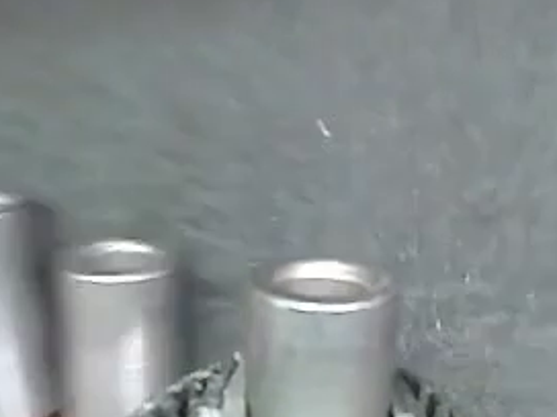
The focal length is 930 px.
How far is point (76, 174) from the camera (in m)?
0.153
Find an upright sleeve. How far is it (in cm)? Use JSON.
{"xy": [322, 346], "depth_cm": 11.5}
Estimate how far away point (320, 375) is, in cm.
11.6
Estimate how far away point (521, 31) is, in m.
0.142
